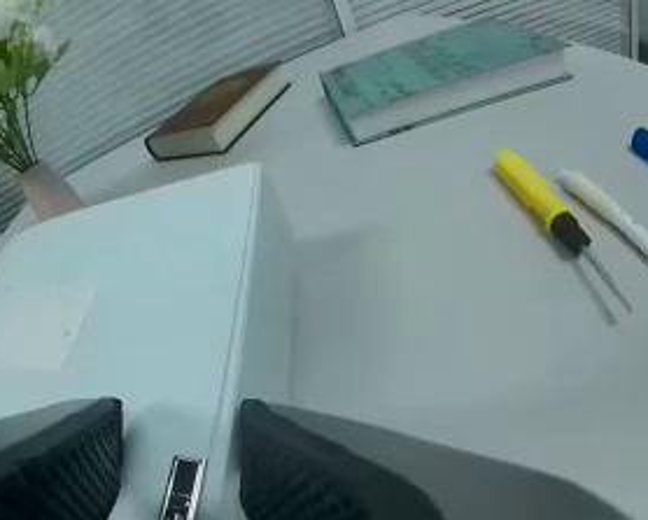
depth reading for the small metal clasp at (175,518) (m) = 0.087
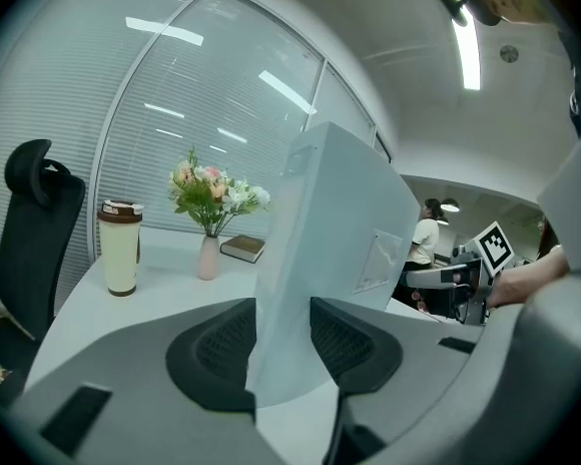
depth reading for the point at (189,163) (m) = 0.250
